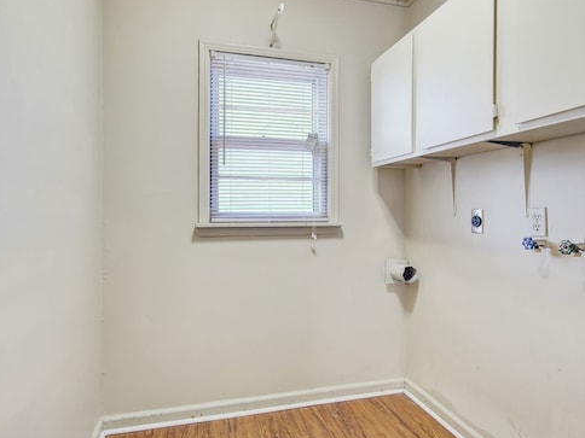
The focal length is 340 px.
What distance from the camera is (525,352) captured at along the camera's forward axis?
60.9 inches

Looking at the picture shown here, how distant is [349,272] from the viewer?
2.28 m

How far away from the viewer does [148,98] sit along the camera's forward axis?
1.90m

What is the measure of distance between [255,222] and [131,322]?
91 cm

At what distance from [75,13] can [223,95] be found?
813 millimetres

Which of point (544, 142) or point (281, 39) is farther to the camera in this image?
point (281, 39)

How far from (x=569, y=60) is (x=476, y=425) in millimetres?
1715

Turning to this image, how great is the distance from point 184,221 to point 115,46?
3.43ft

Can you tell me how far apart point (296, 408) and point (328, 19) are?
249 cm

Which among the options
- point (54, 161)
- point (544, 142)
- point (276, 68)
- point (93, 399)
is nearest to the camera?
point (54, 161)

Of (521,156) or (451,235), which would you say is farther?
(451,235)

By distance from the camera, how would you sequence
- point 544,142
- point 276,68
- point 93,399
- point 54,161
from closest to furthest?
1. point 54,161
2. point 544,142
3. point 93,399
4. point 276,68

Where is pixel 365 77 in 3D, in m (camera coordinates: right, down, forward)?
(0.48, -0.94, 2.28)

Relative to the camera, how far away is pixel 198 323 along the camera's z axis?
2.01m

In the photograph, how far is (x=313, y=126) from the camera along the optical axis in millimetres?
2201

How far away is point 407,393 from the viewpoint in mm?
2329

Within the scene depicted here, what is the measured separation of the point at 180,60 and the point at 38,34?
95 cm

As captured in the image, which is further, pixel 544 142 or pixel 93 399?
pixel 93 399

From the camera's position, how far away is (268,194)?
2113mm

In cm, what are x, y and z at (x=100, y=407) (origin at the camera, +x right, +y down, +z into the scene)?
(-107, 105, 187)

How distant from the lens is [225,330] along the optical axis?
2058 millimetres

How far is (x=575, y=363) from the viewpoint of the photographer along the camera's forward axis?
1346mm

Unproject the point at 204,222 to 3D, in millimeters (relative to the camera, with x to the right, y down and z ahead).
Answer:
(-518, 20, 1985)
